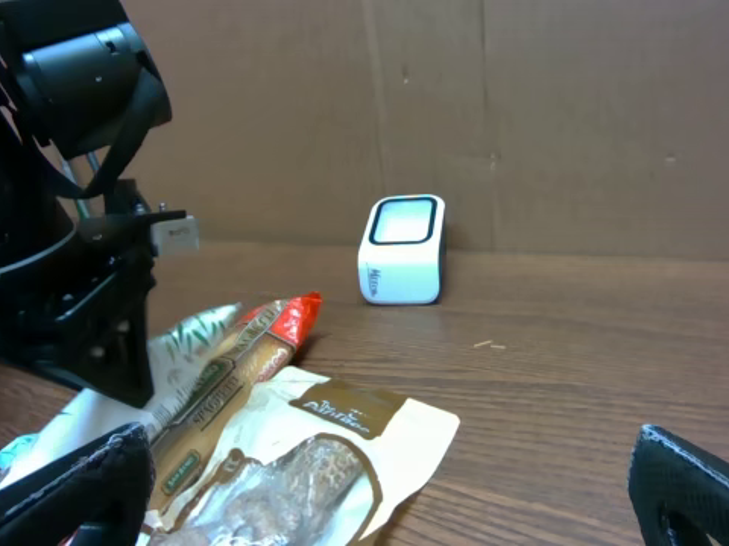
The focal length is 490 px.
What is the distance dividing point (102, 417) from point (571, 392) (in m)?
0.333

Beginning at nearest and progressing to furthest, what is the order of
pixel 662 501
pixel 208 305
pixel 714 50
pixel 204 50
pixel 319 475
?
pixel 662 501
pixel 319 475
pixel 714 50
pixel 208 305
pixel 204 50

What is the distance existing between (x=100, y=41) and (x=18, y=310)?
13.4 centimetres

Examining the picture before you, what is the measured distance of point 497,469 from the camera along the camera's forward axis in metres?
0.317

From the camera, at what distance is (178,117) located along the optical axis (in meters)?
0.812

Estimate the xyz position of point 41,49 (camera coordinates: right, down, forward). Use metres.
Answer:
(-0.143, -0.099, 0.224)

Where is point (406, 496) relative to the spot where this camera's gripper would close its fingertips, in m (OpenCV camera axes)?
(0.022, 0.104, 0.208)

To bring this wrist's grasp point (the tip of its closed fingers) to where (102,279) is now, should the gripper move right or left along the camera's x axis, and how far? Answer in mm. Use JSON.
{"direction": "left", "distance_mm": 141}

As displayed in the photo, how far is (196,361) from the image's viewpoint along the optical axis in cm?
40.0

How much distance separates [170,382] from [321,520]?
0.519 feet

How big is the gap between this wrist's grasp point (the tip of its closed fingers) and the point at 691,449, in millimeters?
52

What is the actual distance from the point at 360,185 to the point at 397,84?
149mm

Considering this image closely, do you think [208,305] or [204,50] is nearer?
[208,305]

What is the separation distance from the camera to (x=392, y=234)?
0.548 meters

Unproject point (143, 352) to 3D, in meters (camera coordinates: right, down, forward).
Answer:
(-0.137, 0.050, 0.314)

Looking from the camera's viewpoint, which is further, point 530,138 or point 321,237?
point 321,237

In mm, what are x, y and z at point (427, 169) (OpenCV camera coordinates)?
(83, -135, 638)

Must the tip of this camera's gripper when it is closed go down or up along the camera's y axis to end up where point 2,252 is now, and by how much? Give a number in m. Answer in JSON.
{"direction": "up", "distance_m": 0.044}

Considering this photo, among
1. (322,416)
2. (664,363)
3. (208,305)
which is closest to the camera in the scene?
(322,416)

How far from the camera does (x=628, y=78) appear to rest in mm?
490

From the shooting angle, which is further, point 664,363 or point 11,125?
point 664,363

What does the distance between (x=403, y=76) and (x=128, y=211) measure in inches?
15.77

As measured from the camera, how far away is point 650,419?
33.3 centimetres

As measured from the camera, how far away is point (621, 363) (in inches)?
15.45

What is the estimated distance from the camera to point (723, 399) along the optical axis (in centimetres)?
33.8

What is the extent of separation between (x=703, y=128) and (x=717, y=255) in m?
0.143

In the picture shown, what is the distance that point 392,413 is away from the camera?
363 millimetres
